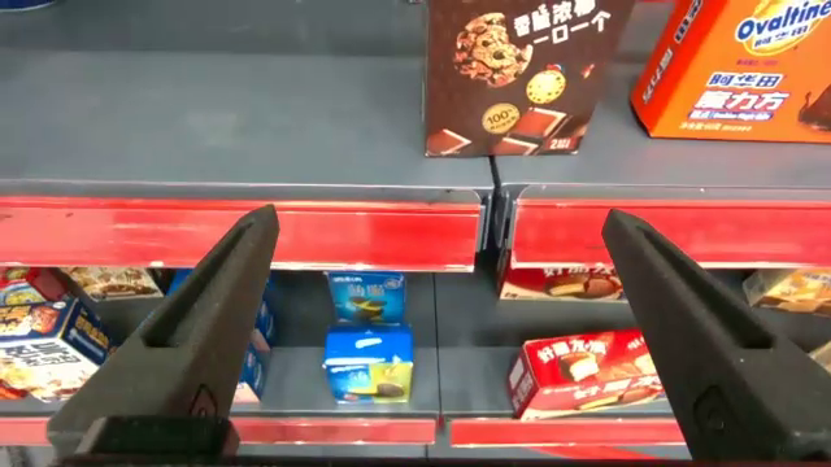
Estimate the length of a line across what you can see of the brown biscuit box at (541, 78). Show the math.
Real size ≈ 8.3 cm
Edges: (426, 78), (604, 78)
Apparent size = 604 − 426 = 178 px
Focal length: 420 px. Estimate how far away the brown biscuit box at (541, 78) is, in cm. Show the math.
Depth = focal length × real size ÷ apparent size = 420 × 8.3 ÷ 178 = 19.6 cm
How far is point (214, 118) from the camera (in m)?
0.26
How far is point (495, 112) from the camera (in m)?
0.21
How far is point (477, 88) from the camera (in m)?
0.20
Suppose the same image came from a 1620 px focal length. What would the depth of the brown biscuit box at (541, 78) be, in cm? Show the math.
Depth = focal length × real size ÷ apparent size = 1620 × 8.3 ÷ 178 = 75.5 cm
